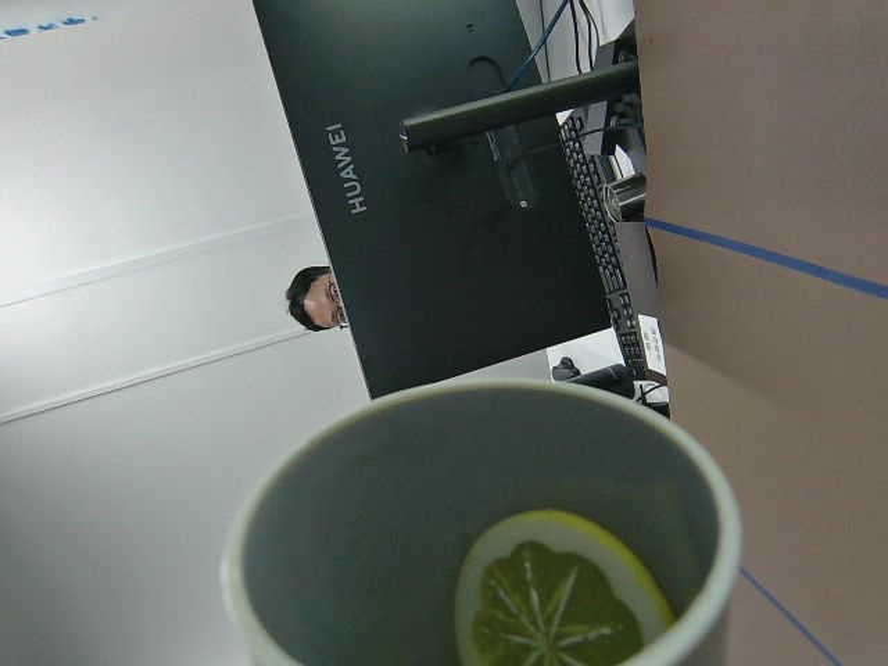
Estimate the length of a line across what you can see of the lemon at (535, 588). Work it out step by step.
Actual size ≈ 4.5 cm
Edges: (457, 588), (658, 588)
Size in pixels = 658 − 457 = 201 px
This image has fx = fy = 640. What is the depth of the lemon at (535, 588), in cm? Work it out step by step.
Depth = focal length × actual size / size in pixels = 640 × 4.5 / 201 = 14.3 cm
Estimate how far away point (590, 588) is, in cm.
13.4
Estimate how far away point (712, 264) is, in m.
0.620
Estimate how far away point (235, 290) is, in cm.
245.6
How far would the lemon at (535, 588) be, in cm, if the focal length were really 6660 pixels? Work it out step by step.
Depth = focal length × actual size / size in pixels = 6660 × 4.5 / 201 = 149.1 cm
